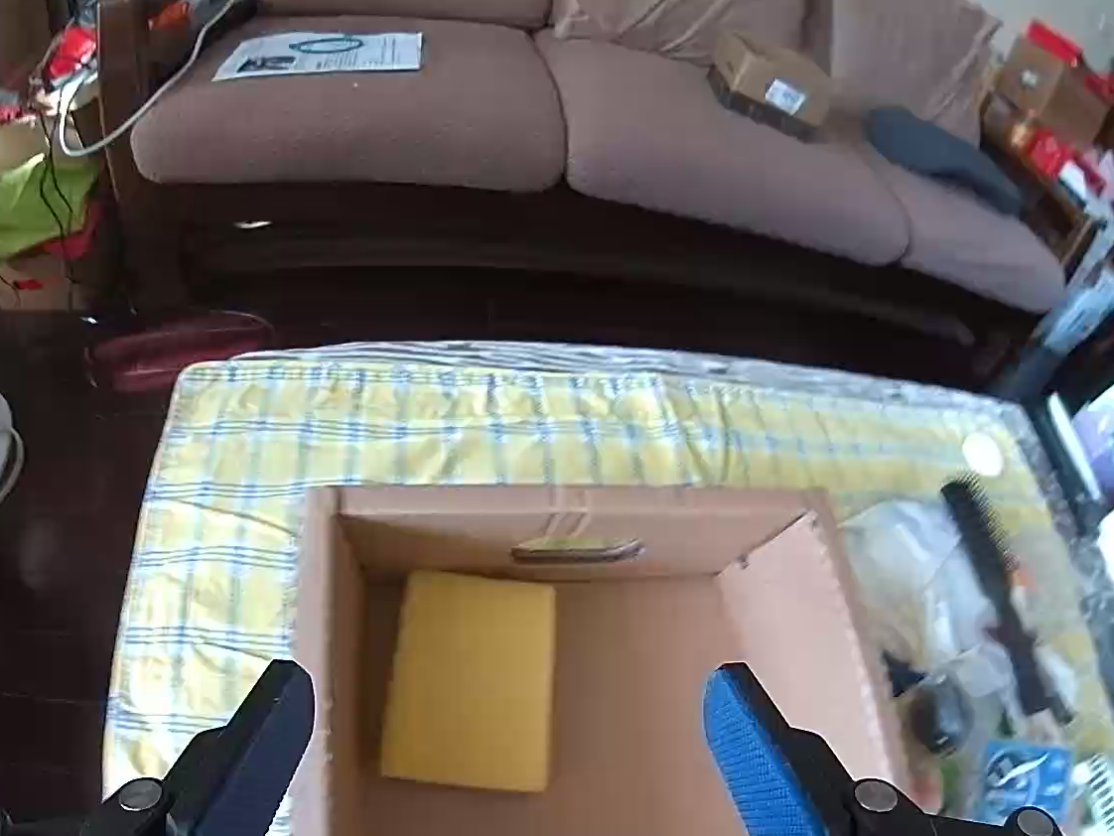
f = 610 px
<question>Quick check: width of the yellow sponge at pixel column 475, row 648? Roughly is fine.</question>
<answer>71 millimetres</answer>
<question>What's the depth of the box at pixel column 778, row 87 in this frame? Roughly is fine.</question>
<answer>715 millimetres</answer>
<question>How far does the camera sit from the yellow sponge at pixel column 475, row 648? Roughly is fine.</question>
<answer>269 millimetres</answer>
